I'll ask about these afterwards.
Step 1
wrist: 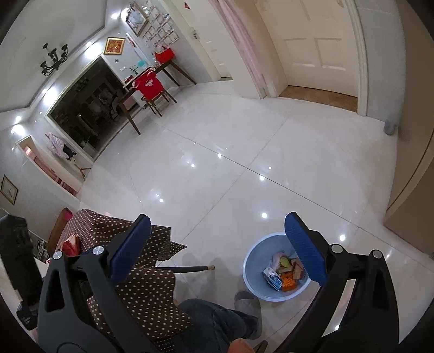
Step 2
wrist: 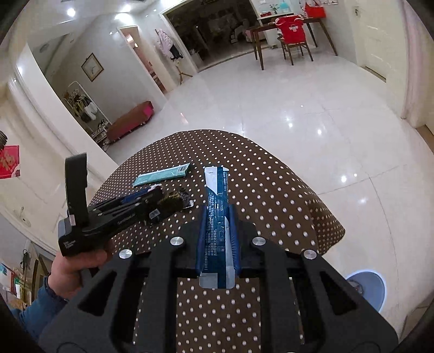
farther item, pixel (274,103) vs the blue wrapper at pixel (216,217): Pixel (274,103).
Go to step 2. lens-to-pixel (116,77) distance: 243cm.
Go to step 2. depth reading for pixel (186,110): 233cm.
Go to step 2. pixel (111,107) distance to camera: 283cm.
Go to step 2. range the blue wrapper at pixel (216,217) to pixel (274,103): 170cm.
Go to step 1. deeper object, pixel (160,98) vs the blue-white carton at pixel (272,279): Pixel (160,98).
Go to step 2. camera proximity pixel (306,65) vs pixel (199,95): Pixel (306,65).
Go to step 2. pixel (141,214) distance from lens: 16cm.
